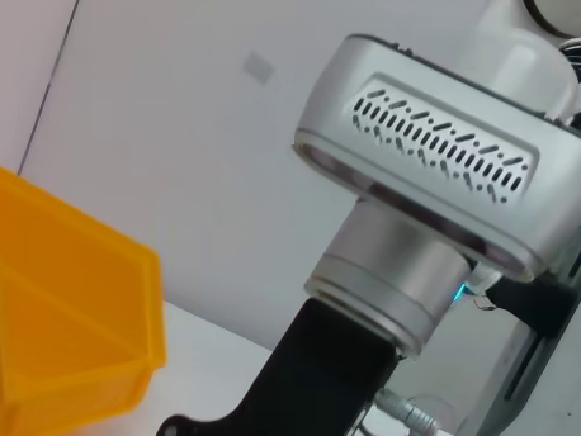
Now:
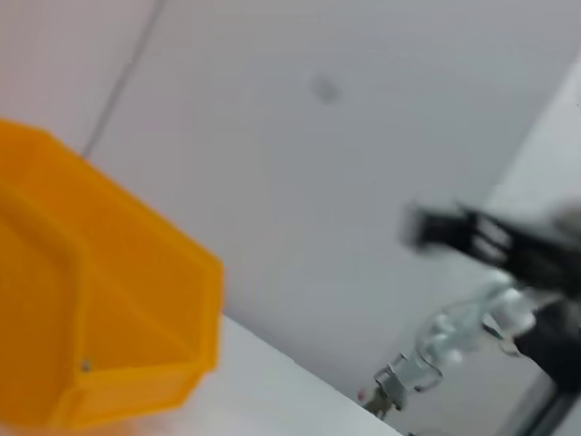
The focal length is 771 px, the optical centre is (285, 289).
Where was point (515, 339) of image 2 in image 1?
[487, 292]
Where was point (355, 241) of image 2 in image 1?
[302, 214]
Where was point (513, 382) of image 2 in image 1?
[492, 335]
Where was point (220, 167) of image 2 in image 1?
[152, 160]
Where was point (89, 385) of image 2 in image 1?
[23, 398]
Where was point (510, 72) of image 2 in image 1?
[430, 18]
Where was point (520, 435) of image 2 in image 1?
[507, 386]
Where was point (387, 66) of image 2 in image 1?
[305, 30]
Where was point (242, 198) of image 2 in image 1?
[181, 188]
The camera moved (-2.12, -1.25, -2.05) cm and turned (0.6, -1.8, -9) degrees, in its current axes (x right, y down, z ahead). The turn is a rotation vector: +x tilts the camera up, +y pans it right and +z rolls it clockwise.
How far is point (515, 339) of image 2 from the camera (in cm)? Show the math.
In image 1: (487, 292)
Lens distortion: small
With the camera's turn undone = (487, 292) rotated by (-0.6, 1.8, 9) degrees = (509, 334)
Disparity in x = 509 - 515 = -6 px, too small to triangulate
Estimated depth ≈ 196.5 cm
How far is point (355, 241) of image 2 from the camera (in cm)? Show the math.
In image 1: (302, 214)
Lens distortion: small
With the camera's turn undone = (302, 214) rotated by (-0.6, 1.8, 9) degrees = (337, 227)
Disparity in x = 337 - 355 = -18 px
Pixels from centre = 337 - 285 = 52 px
Depth = (focal length · move right - pixels from centre · move ahead) / disparity = (771 · (-2.12) - 52 · (-2.05)) / (-18) = (-1634.52 - (-106.6)) / (-18) = -1527.92 / (-18) = 84.9 cm
